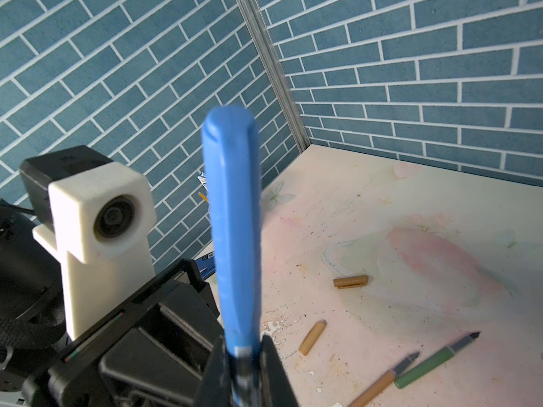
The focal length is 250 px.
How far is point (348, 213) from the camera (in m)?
0.55
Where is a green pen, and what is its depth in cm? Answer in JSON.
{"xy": [448, 351], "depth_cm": 31.7}
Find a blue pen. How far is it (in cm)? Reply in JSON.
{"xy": [243, 289], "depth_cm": 6.8}
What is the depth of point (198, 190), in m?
0.71
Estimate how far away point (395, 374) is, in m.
0.33
